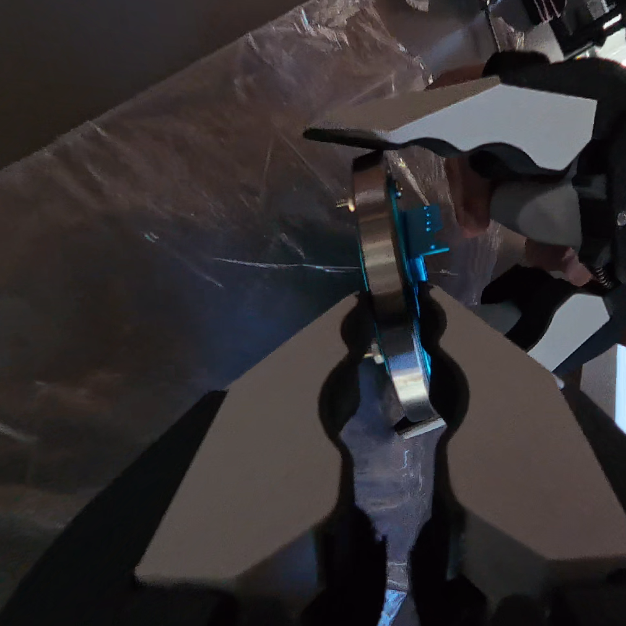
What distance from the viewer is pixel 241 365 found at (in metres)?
0.158

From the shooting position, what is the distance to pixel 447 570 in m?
0.185

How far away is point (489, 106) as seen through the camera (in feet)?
0.520

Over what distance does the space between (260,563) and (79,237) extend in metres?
0.102

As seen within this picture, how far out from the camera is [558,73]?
16.0 centimetres

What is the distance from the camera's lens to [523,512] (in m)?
0.066

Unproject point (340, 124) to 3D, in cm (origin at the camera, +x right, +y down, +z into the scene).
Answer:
(1.0, -5.7, 15.7)

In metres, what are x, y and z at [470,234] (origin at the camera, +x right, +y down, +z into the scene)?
(0.085, -0.041, 0.256)

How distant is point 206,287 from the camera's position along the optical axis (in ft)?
0.520

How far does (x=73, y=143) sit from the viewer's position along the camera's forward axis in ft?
0.473

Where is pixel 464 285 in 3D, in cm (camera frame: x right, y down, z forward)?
(8.7, -1.5, 27.1)

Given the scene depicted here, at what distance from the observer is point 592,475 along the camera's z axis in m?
0.069

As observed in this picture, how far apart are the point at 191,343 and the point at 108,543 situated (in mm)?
82

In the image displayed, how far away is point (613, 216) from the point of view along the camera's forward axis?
6.98 inches
